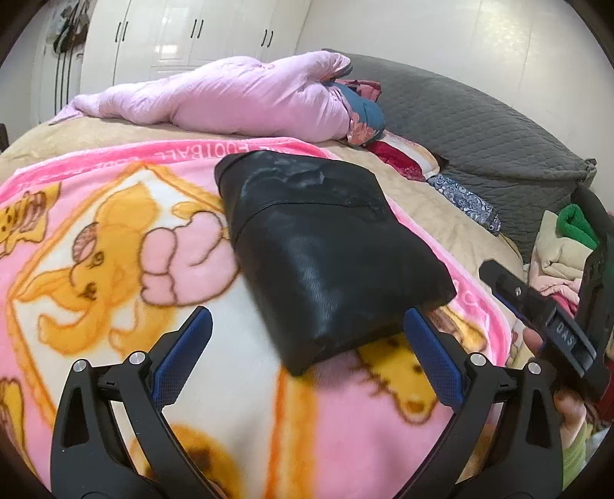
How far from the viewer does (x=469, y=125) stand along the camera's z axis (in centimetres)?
90.1

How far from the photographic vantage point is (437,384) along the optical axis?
70mm

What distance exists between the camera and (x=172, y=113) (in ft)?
2.19

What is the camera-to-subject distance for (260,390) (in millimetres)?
177

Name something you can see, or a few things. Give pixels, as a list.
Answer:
- blanket (96, 269)

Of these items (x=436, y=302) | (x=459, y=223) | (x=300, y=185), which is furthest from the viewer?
(x=459, y=223)

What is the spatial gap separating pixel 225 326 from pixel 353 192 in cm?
23.6

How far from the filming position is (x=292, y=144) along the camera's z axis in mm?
696

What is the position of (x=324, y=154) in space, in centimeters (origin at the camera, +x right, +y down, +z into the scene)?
(5.5, -28.8, 71.9)

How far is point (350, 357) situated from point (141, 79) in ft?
8.98

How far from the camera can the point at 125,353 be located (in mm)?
158

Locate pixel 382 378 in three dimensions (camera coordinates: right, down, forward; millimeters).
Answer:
(77, 138, 207)

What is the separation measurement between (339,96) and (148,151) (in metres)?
0.81

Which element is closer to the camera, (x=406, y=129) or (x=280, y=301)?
(x=280, y=301)

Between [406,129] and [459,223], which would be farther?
[406,129]

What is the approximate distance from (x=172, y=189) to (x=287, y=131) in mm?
536

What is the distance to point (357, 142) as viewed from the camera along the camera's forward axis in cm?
100.7

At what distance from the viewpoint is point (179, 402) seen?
0.14 meters
